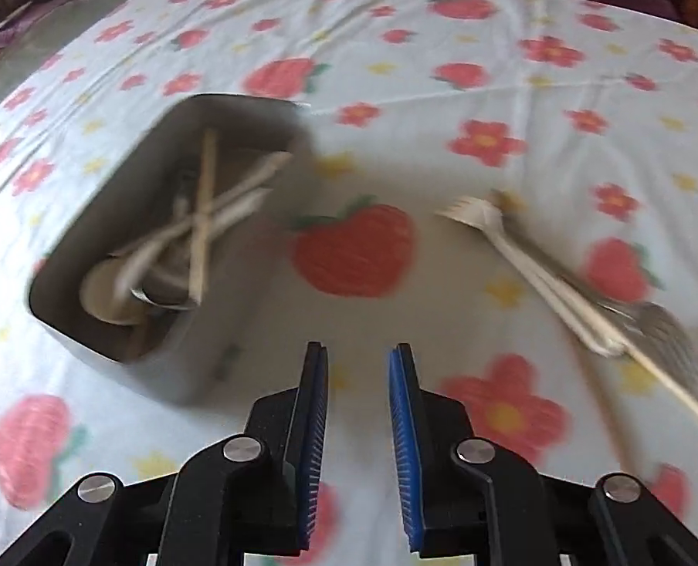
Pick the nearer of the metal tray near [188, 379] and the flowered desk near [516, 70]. metal tray
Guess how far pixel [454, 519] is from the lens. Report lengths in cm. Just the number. 6.9
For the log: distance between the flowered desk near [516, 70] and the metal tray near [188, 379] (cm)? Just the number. 38.5
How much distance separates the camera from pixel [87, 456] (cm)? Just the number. 23.5
